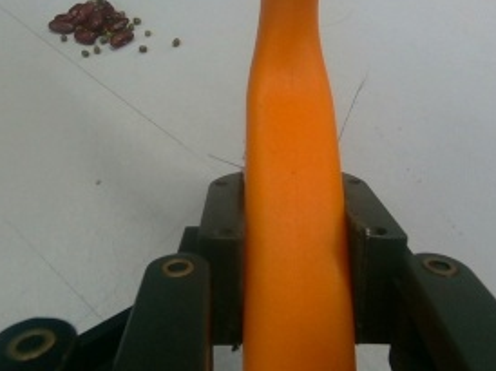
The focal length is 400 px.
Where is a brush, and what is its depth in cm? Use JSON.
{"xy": [292, 147], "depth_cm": 9.5}
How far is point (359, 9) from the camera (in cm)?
29.7
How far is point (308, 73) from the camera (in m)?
0.112
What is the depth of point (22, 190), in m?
0.206
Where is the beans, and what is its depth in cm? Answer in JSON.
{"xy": [93, 24], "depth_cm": 26.3}
